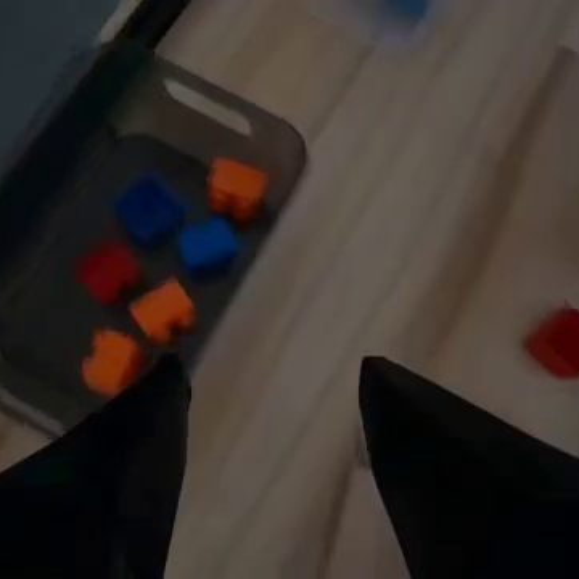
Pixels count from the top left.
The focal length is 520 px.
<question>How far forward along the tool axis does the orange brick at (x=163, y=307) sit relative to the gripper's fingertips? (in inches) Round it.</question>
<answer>7 inches</answer>
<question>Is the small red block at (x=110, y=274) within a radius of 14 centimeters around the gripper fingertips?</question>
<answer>No</answer>
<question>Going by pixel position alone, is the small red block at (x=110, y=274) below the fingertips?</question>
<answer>No</answer>
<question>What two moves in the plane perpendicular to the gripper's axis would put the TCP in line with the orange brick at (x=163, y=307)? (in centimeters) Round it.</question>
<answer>Left by 5 centimeters; down by 5 centimeters</answer>
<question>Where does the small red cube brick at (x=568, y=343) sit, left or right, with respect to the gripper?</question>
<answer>Right</answer>
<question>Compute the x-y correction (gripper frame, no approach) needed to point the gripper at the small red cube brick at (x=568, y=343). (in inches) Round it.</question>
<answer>Right by 7 inches; down by 3 inches</answer>
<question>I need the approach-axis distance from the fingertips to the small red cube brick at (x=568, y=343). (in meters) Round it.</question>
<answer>0.18 meters</answer>
